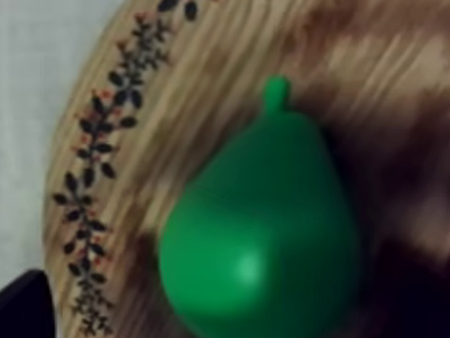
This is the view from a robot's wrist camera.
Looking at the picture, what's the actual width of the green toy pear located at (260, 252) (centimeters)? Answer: I'd say 7 cm.
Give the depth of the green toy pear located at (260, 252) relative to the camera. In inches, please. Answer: I'd say 6 in.
